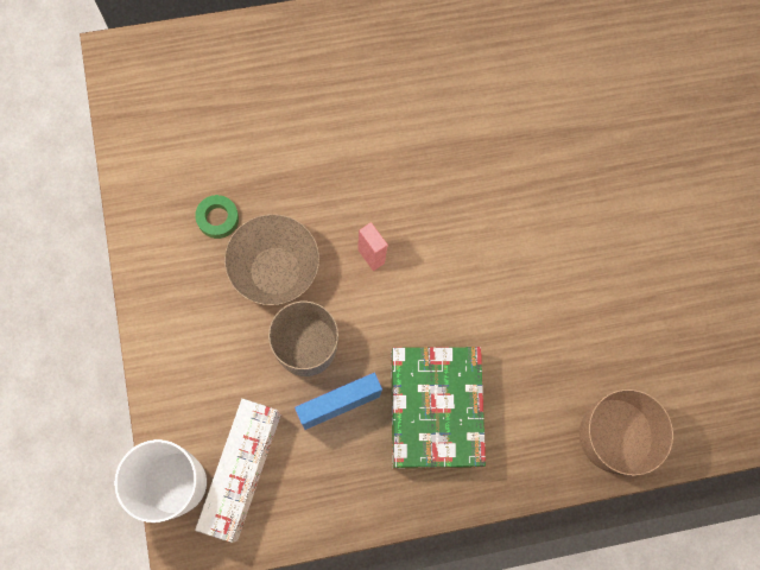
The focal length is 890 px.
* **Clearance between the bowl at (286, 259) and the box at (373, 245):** 5.7 cm
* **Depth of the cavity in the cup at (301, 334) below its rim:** 7.8 cm
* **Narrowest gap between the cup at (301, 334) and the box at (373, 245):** 9.8 cm
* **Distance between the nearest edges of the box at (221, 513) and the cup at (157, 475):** 0.9 cm
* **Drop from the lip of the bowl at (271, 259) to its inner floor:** 6.2 cm
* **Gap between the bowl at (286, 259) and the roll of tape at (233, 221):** 3.5 cm
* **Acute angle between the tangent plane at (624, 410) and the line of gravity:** 89 degrees
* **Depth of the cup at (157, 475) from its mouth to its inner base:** 12.8 cm
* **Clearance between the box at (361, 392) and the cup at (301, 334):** 3.6 cm
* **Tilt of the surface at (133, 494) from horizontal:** 87 degrees
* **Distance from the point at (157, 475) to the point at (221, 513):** 12.3 cm
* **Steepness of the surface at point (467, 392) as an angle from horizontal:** 0 degrees
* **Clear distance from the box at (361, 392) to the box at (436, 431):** 1.6 cm
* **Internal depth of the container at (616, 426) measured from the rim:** 6.5 cm
